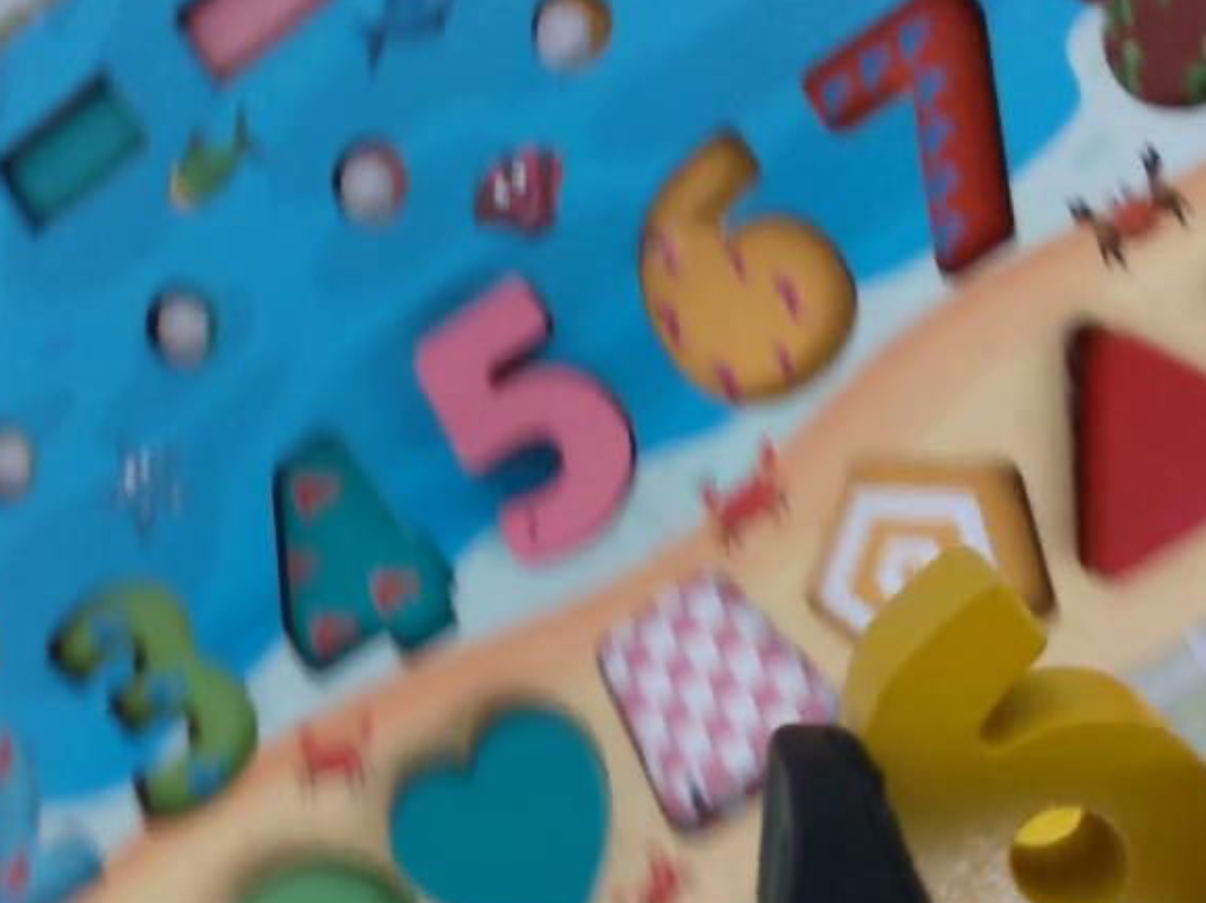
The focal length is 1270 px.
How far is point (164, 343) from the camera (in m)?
0.22
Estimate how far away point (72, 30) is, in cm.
21.4
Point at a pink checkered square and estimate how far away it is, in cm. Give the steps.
Location: (711, 692)
Edge pixels: (636, 747), (782, 638)
Size in pixels = sqrt((782 - 636)**2 + (747 - 638)**2) = 182 px
Actual size ~ 3.0 cm
Depth = focal length * actual size / size in pixels = 1270 * 3.0 / 182 = 20.9 cm
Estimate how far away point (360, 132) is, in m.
0.21
